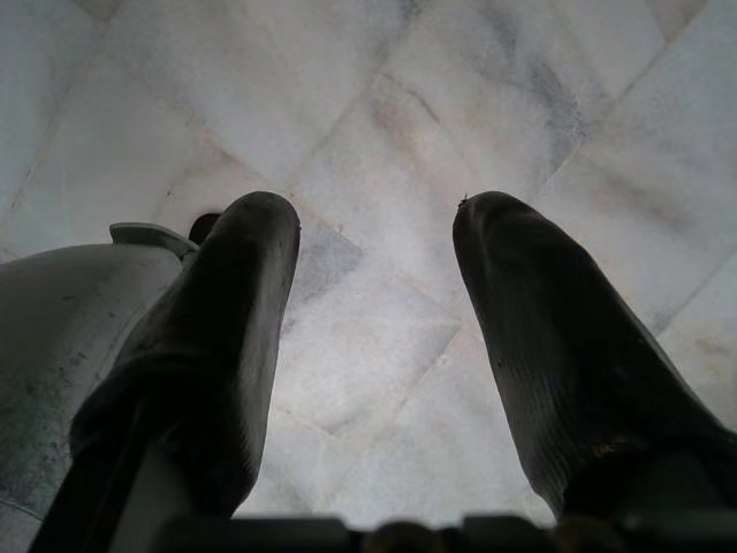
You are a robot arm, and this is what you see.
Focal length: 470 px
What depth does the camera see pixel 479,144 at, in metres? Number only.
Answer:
0.622
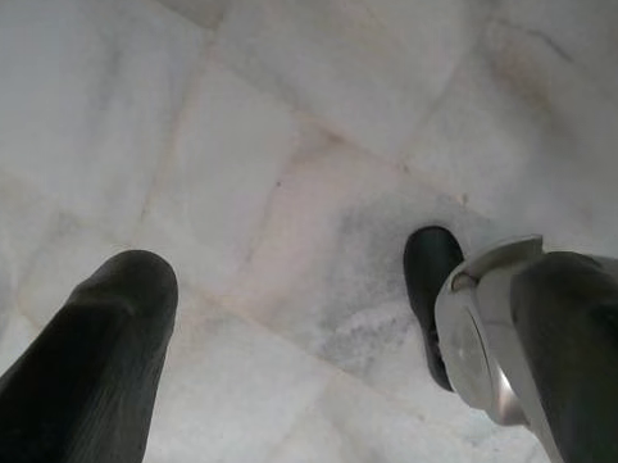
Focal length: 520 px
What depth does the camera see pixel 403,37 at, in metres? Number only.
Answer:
0.583
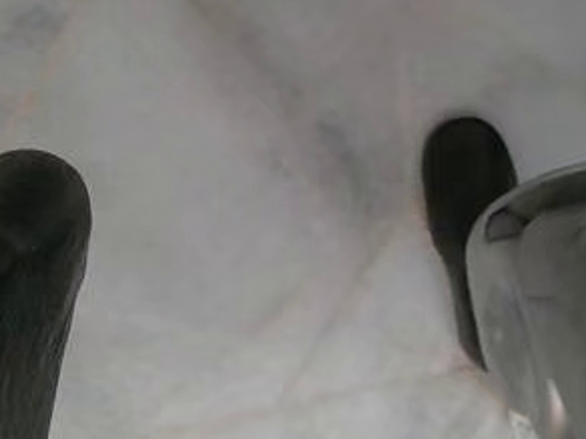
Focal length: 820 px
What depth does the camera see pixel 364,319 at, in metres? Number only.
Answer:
0.621
